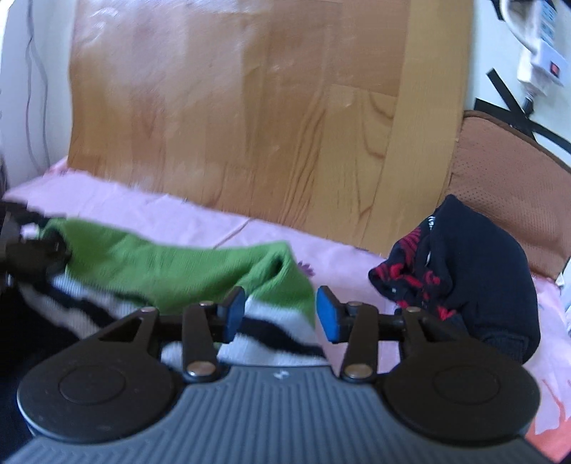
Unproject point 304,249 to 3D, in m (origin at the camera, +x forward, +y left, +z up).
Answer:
(0.340, -0.025, -0.022)

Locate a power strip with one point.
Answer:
[542,60]

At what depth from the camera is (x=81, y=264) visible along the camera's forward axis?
20.6 cm

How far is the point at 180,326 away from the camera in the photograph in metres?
0.079

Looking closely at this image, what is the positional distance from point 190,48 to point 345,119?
0.244 m

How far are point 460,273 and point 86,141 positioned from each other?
65.7 cm

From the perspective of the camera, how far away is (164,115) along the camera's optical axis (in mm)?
355

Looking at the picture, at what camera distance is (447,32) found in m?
0.211

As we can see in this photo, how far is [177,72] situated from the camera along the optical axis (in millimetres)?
316

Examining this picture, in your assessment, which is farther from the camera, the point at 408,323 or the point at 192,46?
the point at 192,46

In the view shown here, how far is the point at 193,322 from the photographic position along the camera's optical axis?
7.7 centimetres

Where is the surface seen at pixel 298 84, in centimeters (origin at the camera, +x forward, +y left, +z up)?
(29.2, -1.6, 18.3)

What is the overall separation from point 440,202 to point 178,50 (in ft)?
1.393

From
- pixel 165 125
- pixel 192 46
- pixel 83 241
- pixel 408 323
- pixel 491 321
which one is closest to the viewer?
pixel 408 323

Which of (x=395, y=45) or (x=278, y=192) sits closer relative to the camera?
(x=395, y=45)

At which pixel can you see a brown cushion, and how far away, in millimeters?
(507, 178), 255 millimeters

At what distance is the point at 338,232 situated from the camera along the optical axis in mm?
363

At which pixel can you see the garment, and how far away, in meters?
(171,264), 0.237 meters

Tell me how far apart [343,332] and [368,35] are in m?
0.322

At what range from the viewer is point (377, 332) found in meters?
0.074
